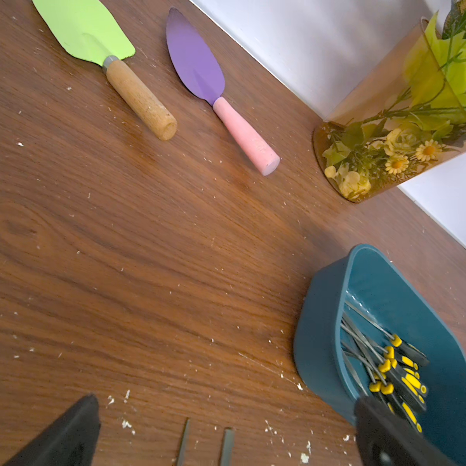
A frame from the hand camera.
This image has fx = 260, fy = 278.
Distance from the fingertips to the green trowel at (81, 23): 13.0 inches.
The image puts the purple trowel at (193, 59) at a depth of 12.5 inches.
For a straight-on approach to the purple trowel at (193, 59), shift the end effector 1.4 inches left and 5.6 inches up.
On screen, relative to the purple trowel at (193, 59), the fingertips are lower.
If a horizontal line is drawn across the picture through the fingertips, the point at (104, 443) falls below it.
